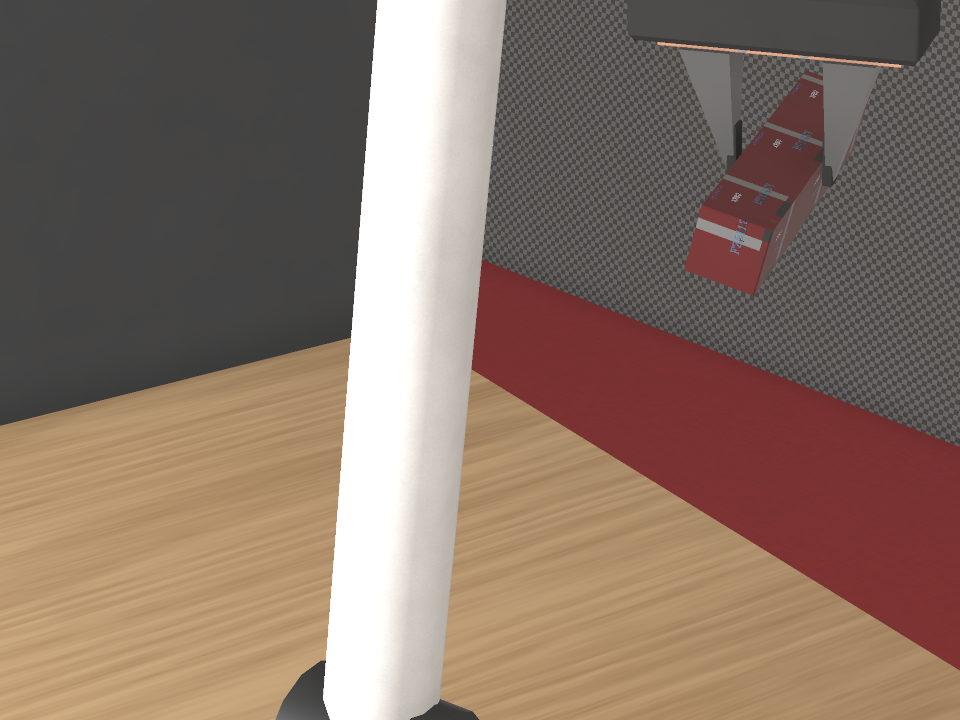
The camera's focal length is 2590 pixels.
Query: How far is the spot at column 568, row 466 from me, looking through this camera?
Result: 1.68 meters
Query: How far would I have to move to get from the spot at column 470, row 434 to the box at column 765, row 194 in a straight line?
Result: 0.41 meters
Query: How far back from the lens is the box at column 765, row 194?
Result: 1.36 meters
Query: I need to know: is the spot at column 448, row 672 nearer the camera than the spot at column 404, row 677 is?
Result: no
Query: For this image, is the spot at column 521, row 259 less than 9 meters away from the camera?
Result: yes
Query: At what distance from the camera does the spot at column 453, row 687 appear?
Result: 1.43 meters
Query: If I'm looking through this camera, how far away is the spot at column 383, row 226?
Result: 1.09 meters
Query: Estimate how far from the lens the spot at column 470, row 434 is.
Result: 1.72 meters
